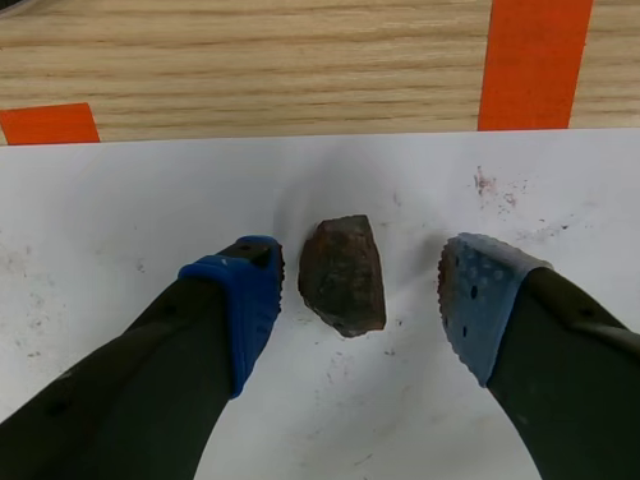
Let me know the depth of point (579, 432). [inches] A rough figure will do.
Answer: approx. 3 in
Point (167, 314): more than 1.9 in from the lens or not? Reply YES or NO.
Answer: YES
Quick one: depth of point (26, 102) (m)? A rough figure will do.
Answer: approx. 0.11 m
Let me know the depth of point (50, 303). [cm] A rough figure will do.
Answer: approx. 13 cm
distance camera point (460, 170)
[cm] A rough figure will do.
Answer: approx. 11 cm
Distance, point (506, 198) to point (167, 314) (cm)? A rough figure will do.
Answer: approx. 8 cm
